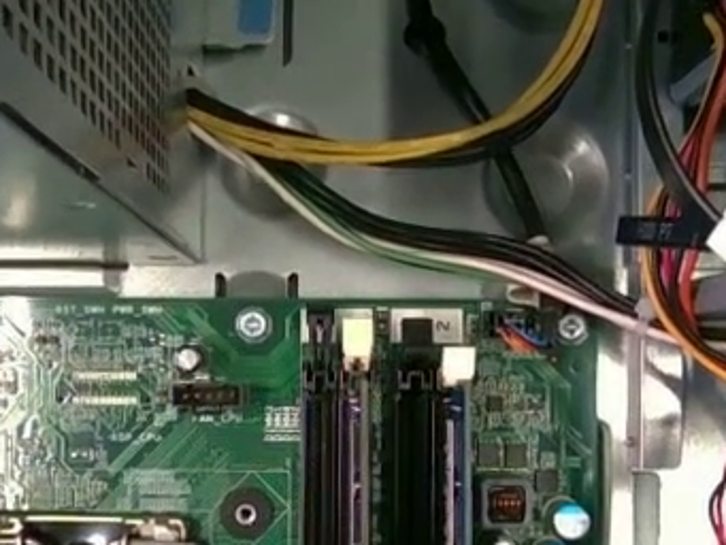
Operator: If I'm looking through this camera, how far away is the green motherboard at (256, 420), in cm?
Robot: 19 cm
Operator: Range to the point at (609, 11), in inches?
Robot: 8 in
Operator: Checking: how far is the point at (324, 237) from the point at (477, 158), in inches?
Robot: 2 in
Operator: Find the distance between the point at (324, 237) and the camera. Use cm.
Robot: 20 cm
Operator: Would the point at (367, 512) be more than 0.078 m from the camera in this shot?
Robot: yep
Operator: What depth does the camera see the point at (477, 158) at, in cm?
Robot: 18 cm
